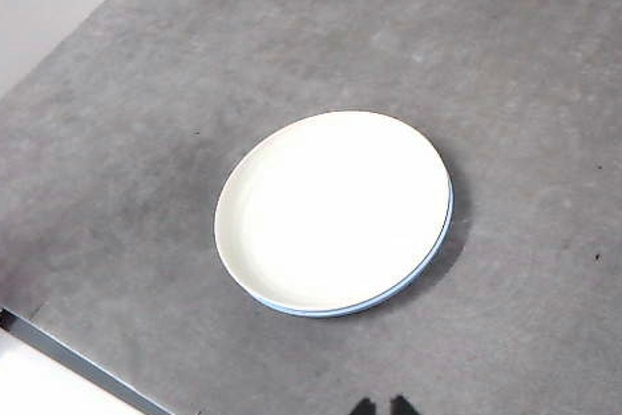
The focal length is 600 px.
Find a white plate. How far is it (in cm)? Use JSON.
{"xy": [332, 210], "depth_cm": 52.7}
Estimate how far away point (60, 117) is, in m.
0.720
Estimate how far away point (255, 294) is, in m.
0.475
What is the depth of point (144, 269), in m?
0.561
